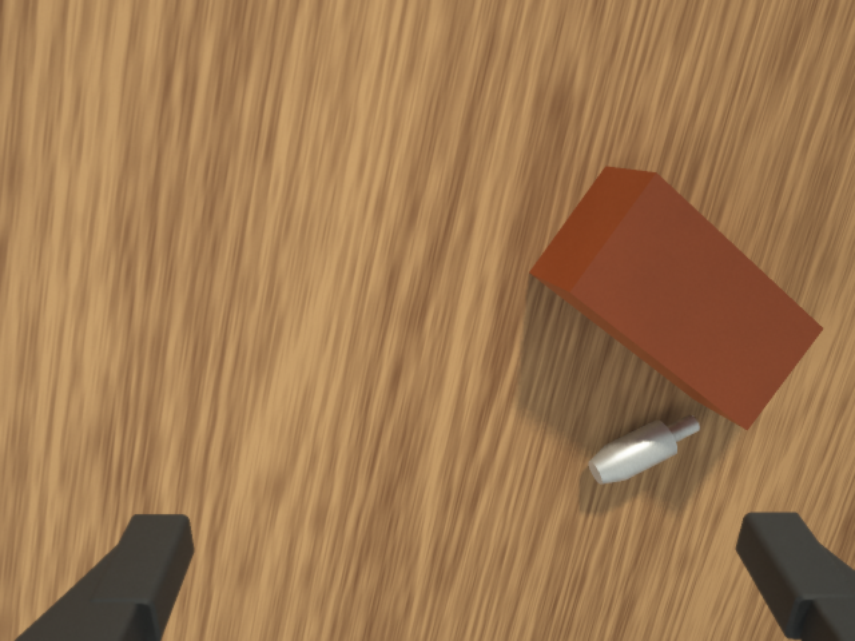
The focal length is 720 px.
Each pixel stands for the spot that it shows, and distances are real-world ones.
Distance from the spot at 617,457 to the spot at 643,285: 57 mm
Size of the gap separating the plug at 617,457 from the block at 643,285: 4 mm
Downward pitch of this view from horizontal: 67°
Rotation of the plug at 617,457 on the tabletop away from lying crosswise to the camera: 20°
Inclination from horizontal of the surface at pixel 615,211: 90°
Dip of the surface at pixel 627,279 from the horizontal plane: 0°
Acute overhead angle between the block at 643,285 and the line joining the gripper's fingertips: 37°
